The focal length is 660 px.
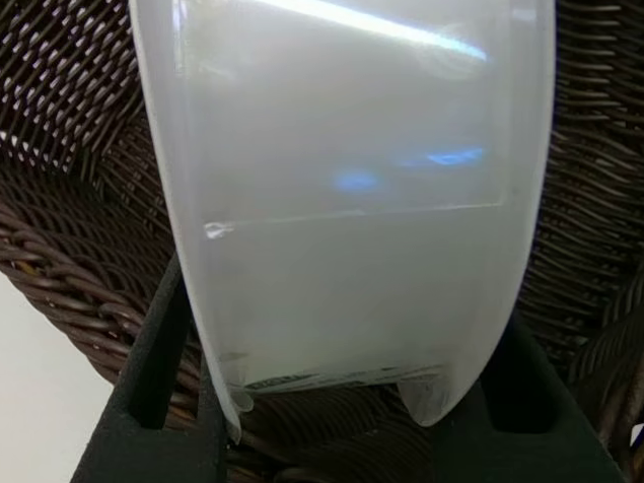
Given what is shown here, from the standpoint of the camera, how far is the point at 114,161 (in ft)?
1.035

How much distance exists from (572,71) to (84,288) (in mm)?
189

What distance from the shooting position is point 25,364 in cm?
28.3

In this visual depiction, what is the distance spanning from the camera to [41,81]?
11.45 inches

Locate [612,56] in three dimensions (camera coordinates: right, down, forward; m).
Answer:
(0.098, -0.063, 0.236)

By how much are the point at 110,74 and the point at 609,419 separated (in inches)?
10.69

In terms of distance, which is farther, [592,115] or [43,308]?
[592,115]

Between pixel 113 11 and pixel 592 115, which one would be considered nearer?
pixel 592 115

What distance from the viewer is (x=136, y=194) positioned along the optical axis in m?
0.305

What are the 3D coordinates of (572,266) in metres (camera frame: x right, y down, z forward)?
(0.085, 0.009, 0.233)

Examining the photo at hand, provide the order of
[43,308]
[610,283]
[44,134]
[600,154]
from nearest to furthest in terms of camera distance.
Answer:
[43,308]
[610,283]
[600,154]
[44,134]

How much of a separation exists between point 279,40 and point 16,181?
216 millimetres

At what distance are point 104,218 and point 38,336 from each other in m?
0.066

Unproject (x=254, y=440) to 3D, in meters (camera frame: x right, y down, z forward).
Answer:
(-0.013, 0.039, 0.126)

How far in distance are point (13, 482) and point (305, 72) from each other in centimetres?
25.6

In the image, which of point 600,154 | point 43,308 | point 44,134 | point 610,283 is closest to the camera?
point 43,308

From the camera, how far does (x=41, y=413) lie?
26.9 centimetres

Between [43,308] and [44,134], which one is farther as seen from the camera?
[44,134]

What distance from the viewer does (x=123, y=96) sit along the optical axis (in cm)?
32.0

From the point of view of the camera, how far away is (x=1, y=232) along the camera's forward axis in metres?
0.186

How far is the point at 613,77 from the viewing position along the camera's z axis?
9.45 inches

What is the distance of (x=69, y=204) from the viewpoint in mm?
265
